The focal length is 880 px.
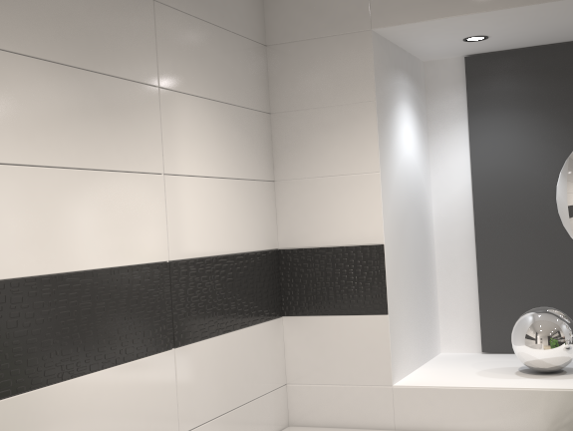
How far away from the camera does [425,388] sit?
3418 millimetres

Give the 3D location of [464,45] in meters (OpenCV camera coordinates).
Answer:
(0.78, -0.75, 3.93)

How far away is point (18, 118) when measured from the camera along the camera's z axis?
2185 millimetres

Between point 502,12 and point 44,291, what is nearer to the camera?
point 44,291

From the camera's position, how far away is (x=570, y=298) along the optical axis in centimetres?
400

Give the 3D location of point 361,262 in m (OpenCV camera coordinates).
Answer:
(0.30, 0.19, 3.51)

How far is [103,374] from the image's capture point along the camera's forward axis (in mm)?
2449

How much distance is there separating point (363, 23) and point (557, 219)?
1306 millimetres

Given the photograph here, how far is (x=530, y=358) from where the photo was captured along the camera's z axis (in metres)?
3.50

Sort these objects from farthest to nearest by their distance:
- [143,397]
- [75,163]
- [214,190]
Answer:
1. [214,190]
2. [143,397]
3. [75,163]

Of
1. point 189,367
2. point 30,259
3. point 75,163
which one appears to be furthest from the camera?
point 189,367

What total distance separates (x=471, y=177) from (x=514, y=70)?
52cm

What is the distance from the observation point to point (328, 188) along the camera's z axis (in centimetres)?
356

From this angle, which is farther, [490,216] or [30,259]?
[490,216]

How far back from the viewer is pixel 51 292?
226 centimetres

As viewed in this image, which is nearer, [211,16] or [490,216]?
[211,16]

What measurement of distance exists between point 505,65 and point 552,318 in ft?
4.10

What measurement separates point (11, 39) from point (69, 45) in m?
0.24

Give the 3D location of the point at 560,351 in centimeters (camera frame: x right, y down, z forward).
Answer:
(106, 53, 345)

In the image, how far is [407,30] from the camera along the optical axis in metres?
3.55

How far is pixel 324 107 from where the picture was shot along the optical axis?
357cm

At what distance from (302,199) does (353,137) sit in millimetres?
326

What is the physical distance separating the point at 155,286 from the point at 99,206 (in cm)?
38
